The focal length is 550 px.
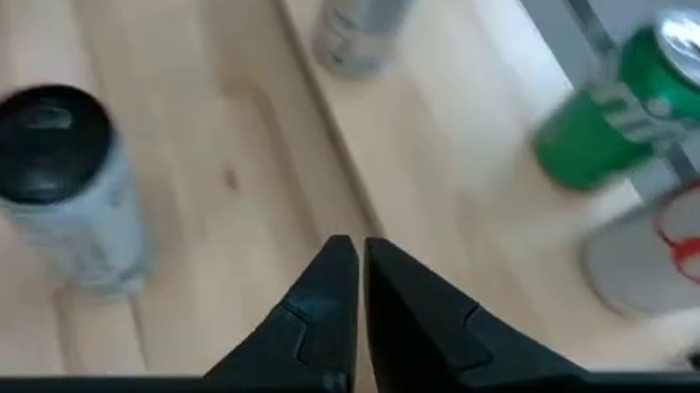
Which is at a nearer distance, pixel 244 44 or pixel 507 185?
pixel 507 185

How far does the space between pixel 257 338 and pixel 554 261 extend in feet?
1.09

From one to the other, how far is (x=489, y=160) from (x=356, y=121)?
0.316ft

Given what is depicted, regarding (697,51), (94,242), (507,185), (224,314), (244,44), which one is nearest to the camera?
(94,242)

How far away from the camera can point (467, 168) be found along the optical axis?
378mm

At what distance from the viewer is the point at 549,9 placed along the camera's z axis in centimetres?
170.9

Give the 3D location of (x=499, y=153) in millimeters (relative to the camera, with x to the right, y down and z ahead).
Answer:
(104, -30, 388)

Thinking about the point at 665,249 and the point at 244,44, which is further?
the point at 244,44

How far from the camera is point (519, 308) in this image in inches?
13.59

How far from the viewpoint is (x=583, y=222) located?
1.249 feet

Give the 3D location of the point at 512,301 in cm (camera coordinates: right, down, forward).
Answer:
(10.0, 6.5, 34.6)

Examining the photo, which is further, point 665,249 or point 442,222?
point 442,222

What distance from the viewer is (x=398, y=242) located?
1.134ft

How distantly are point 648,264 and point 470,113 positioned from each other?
0.15 m

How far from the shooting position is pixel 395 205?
1.165ft

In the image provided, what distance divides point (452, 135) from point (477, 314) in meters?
0.32

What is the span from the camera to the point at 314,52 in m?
0.39

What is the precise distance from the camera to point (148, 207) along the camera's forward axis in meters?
0.36

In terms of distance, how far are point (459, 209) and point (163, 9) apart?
11.16 inches

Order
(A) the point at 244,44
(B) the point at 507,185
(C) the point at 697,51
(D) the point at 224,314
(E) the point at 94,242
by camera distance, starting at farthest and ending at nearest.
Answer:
(A) the point at 244,44, (B) the point at 507,185, (D) the point at 224,314, (C) the point at 697,51, (E) the point at 94,242

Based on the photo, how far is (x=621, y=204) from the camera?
395 mm

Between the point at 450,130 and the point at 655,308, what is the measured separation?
0.17 metres

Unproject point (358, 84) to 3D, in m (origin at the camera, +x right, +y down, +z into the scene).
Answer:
(0.006, -0.080, 0.386)
